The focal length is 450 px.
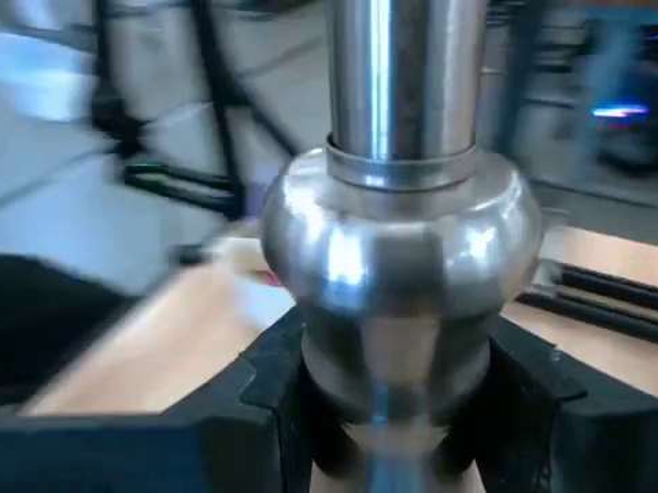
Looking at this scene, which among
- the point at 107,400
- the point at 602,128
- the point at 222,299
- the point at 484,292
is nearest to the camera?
the point at 484,292

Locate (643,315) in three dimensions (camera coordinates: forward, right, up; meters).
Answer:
(0.514, 0.376, -0.083)

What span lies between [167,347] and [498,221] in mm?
551

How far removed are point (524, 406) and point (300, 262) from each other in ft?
0.132

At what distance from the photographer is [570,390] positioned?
0.198 ft

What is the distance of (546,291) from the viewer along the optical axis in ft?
1.743

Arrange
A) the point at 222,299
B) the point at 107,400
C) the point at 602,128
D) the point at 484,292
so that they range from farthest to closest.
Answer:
1. the point at 602,128
2. the point at 222,299
3. the point at 107,400
4. the point at 484,292

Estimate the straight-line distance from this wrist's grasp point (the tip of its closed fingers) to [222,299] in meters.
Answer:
0.533

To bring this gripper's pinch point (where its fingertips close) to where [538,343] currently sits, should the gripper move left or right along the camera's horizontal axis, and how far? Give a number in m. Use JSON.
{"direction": "right", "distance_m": 0.023}

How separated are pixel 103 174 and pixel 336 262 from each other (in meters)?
2.796

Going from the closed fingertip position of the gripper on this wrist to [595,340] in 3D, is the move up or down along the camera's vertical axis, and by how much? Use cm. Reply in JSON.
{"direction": "down", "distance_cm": 9.1}

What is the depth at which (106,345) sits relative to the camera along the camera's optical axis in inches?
22.02

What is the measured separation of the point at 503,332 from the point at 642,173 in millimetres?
2440

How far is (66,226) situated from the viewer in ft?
6.922

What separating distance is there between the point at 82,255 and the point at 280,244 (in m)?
2.126

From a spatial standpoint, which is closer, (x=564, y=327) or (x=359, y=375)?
(x=359, y=375)

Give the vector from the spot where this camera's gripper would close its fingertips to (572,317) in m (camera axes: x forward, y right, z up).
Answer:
(0.422, 0.284, -0.068)

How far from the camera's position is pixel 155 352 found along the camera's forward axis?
545 millimetres

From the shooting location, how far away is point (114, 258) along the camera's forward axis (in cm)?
188.0

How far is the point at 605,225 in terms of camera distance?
188.7 cm

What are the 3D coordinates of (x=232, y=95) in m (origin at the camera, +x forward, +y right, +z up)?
(0.563, -0.122, 0.192)

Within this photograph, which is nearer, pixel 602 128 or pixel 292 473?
pixel 292 473

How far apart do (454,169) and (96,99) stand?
80.2 centimetres

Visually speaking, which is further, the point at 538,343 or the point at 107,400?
the point at 107,400

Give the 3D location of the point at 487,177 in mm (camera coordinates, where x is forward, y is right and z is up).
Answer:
(63, 23, 10)

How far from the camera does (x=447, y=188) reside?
0.196ft

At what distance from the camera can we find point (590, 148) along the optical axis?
213.0 centimetres
